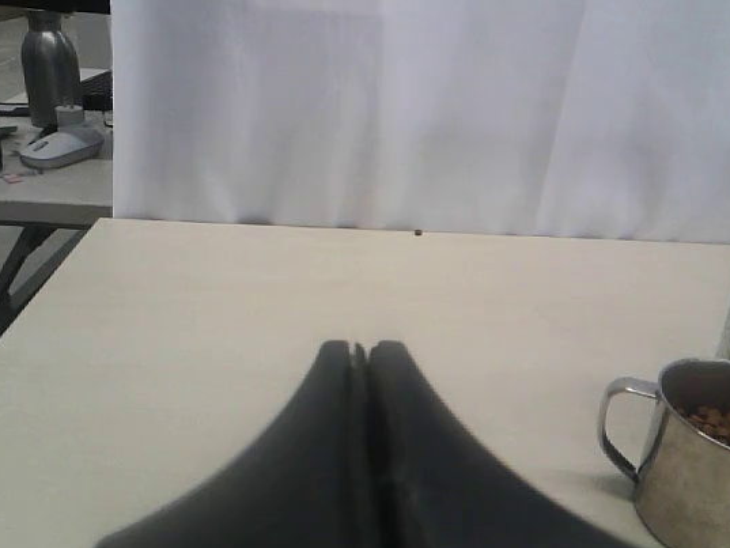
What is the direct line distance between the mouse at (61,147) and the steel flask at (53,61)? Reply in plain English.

That's roughly 16.7 centimetres.

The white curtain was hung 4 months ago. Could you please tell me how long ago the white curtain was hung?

4 months ago

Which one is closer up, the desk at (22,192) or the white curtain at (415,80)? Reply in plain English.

The white curtain is the nearer one.

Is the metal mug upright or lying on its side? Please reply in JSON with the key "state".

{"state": "upright"}

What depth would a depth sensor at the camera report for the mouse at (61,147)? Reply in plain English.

It's about 83.4 centimetres away.

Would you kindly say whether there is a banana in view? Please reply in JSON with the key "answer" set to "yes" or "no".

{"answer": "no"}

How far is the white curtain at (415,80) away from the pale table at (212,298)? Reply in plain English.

They're about 27.0 centimetres apart.

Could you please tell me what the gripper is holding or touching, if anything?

The gripper does not appear to be holding or touching anything.

